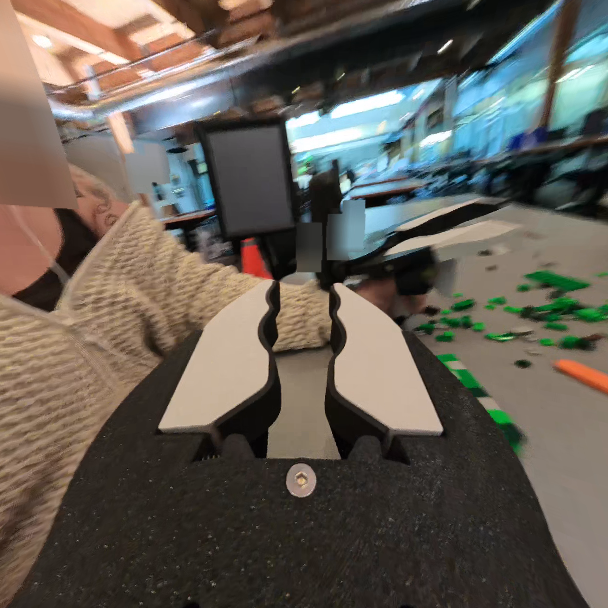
Camera distance of the point at 475,296?
(a) 14.3 inches
(b) 8.5 inches
(c) 5.1 inches
a
Between the point at 408,264 and the point at 475,296, how far is it?
(a) 8.5 inches
(b) 4.8 inches
a
how far the point at 539,394 from the point at 396,593
(a) 9.8 inches
(b) 19.5 inches
(c) 13.8 inches
(d) 7.0 inches
a
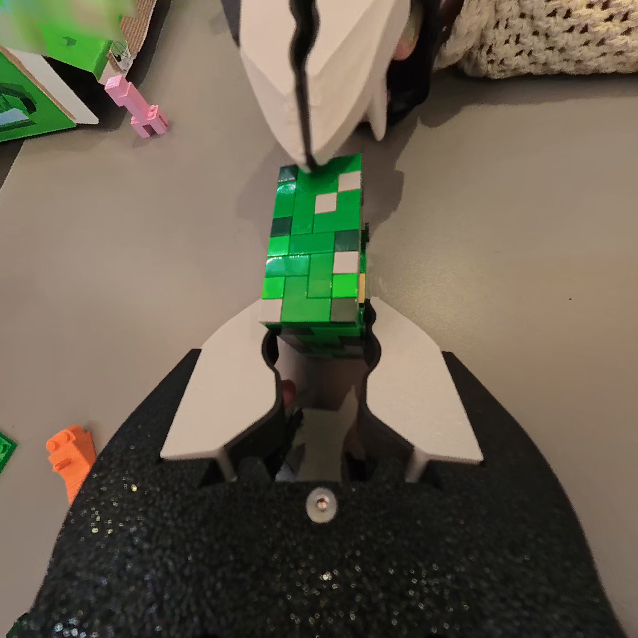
Camera distance of the point at 622,481?
(a) 13.2 inches
(b) 4.1 inches
(c) 7.4 inches
b
Between the point at 429,22 and the point at 618,299, how far is it?
(a) 2.7 inches
(b) 5.8 inches
b
how far the point at 199,308 from the point at 100,97
(a) 17.8 inches
(b) 11.3 inches
b
